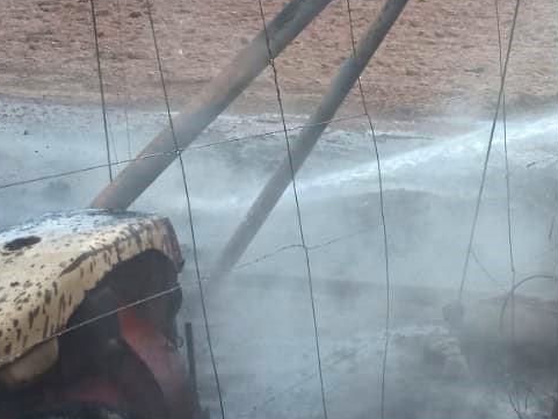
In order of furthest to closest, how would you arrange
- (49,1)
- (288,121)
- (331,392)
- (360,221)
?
(49,1) > (288,121) > (360,221) > (331,392)

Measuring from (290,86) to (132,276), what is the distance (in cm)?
1130

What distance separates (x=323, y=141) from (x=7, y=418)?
8636 mm

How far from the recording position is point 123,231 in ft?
13.9

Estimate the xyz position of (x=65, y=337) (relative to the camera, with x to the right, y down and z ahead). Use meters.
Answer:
(-0.72, 0.43, 4.04)

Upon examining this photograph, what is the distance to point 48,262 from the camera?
3966 millimetres

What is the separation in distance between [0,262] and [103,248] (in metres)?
0.35

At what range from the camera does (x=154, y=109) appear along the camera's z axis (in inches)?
528

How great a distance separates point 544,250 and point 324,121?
2683 millimetres

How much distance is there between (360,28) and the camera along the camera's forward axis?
18.8 metres

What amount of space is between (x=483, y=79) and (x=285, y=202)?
24.5 ft

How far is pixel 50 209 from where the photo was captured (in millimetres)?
8784

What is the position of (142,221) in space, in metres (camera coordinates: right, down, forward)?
(-0.50, 0.04, 4.37)

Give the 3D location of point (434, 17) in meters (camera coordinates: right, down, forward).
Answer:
(2.82, -3.47, 20.83)

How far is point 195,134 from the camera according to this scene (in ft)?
17.2

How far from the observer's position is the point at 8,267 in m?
3.97

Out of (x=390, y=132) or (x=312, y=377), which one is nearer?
(x=312, y=377)

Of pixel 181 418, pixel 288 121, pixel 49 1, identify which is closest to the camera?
pixel 181 418

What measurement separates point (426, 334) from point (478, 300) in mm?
459

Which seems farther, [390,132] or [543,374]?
[390,132]

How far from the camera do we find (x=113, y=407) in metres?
3.98

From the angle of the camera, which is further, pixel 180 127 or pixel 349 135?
pixel 349 135

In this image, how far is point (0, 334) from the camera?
3.67 metres
